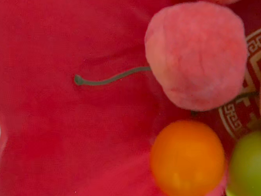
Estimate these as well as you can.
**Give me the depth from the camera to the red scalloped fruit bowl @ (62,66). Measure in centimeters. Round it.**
The depth is 12 cm.

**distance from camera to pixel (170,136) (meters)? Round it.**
Somewhere near 0.11 m.

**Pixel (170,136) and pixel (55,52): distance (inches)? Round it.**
approx 2 in

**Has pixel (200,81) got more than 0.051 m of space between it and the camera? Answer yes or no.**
yes

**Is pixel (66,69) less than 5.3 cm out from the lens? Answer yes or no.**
no

